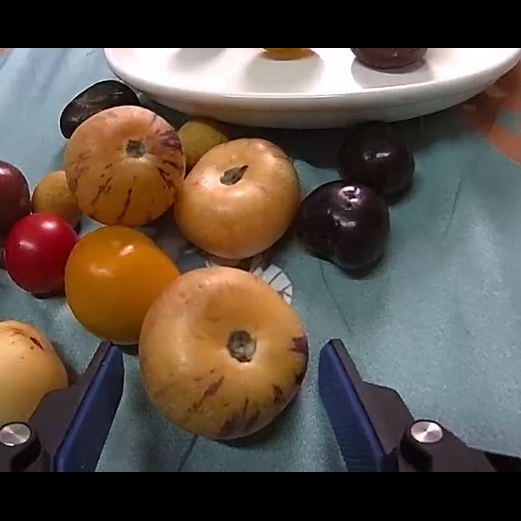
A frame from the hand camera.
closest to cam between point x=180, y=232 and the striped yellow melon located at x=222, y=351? The striped yellow melon located at x=222, y=351 is closer.
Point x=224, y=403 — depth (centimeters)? I'd estimate 9.7 cm.
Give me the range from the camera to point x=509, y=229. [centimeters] About 14.3 cm.
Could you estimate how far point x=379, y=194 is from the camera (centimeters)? Looks like 15.6 cm.
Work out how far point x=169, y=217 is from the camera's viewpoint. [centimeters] 16.2 cm, roughly.
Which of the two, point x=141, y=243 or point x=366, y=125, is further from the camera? Point x=366, y=125 is the more distant one.
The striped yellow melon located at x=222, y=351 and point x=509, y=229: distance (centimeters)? The distance is about 11.6 cm.
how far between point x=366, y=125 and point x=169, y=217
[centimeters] About 8.5 cm, straight-line.
